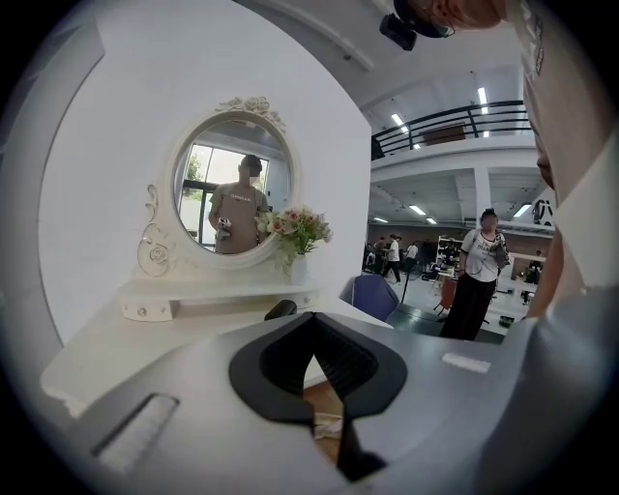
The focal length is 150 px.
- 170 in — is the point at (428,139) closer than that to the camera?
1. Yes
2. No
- 1
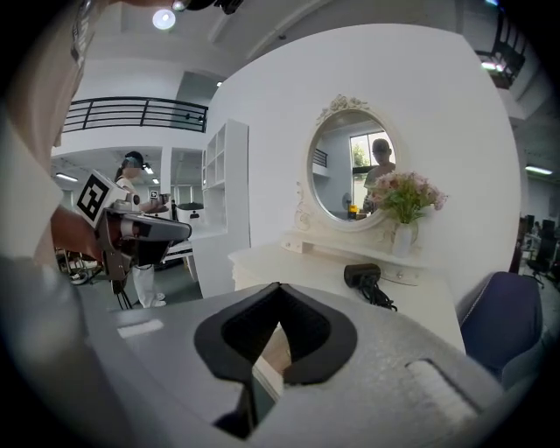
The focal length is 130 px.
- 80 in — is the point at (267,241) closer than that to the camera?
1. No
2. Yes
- 2
